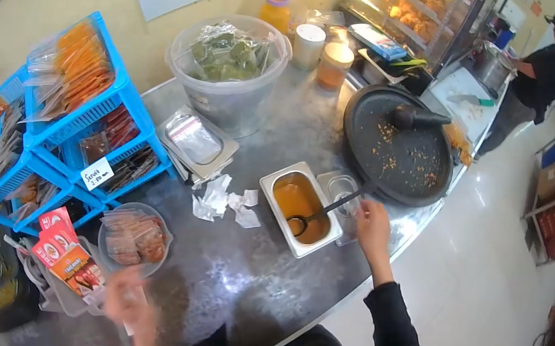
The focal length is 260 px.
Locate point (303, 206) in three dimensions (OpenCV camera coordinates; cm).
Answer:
(5.8, 7.5, 56.9)

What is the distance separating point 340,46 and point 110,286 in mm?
783

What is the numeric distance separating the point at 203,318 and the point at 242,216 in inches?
9.91

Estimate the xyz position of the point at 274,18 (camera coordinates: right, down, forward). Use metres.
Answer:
(0.009, -0.440, 0.639)

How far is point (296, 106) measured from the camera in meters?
0.711

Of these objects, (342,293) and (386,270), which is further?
(342,293)

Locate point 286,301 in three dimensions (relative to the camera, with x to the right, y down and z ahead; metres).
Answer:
(0.029, 0.287, 0.525)

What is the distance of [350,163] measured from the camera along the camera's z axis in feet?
2.203

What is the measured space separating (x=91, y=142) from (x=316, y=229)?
0.505m

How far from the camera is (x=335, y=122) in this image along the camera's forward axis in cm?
72.8

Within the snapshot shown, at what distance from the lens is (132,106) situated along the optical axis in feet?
1.115

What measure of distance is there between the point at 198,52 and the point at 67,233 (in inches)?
19.59

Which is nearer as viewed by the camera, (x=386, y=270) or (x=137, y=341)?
(x=137, y=341)

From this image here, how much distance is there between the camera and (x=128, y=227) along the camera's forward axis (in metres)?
0.466

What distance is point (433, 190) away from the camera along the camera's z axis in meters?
0.618

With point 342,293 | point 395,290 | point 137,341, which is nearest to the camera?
point 137,341

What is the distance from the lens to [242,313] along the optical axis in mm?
501

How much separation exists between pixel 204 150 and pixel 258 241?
236 millimetres

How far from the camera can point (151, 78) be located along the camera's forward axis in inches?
30.54

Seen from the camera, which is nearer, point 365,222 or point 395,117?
point 365,222

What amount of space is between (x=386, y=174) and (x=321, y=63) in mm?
375

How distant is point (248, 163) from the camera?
0.661m

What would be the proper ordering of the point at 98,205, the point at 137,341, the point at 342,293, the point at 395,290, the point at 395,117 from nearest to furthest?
the point at 137,341 → the point at 395,290 → the point at 98,205 → the point at 342,293 → the point at 395,117
